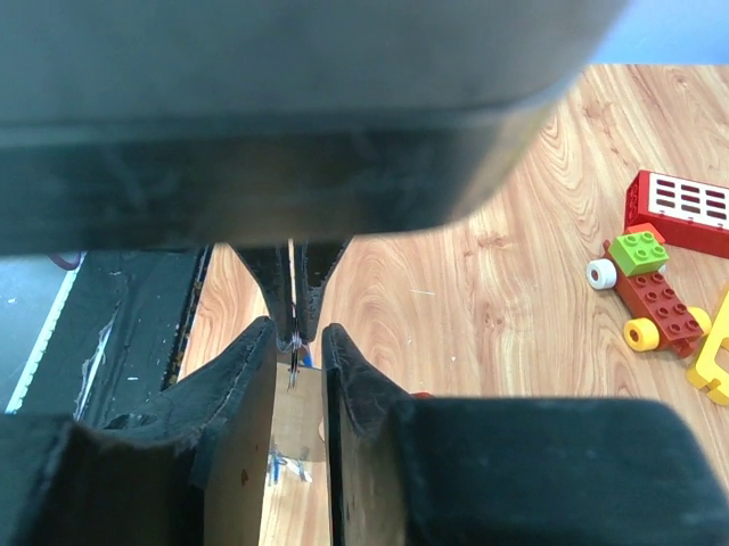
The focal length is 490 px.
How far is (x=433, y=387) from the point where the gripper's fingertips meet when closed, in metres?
0.291

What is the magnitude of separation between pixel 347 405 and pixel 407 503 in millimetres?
47

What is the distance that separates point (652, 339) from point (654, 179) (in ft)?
0.605

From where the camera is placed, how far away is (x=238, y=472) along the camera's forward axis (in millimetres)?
86

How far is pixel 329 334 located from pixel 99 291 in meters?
0.411

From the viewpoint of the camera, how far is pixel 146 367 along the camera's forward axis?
0.414 m

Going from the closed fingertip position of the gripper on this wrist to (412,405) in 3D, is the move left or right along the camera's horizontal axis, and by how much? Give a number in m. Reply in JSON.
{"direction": "right", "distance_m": 0.024}

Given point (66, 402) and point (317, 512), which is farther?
point (66, 402)

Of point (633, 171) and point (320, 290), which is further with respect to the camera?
point (633, 171)

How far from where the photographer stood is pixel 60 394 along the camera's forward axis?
394mm

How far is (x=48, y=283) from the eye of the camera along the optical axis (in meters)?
0.457

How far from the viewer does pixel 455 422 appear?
3.4cm

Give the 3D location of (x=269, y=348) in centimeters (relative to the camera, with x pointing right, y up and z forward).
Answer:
(-2.7, -2.1, 13.5)

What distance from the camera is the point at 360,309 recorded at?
0.458 m

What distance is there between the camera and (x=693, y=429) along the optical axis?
407mm

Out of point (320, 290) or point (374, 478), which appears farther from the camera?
point (320, 290)

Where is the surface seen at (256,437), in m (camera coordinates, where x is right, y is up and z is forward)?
(-0.025, -0.038, 0.111)

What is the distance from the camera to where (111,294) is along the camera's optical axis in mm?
453

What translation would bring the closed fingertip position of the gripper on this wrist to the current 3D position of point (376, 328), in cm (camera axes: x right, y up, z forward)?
(3.0, -3.3, 30.0)

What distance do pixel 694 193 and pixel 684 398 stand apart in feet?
0.689

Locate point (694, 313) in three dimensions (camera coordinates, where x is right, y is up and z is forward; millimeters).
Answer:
(278, -34, 440)

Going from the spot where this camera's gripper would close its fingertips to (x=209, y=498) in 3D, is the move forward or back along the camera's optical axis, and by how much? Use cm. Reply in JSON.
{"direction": "back", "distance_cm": 8.5}

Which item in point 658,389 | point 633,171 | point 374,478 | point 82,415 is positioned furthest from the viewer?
point 633,171

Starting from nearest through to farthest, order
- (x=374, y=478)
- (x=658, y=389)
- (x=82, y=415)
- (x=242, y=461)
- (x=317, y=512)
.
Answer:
(x=374, y=478) < (x=242, y=461) < (x=317, y=512) < (x=82, y=415) < (x=658, y=389)

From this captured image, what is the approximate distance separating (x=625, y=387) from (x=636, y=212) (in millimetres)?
183

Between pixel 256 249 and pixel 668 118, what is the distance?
67.1 cm

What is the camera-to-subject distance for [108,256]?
0.477m
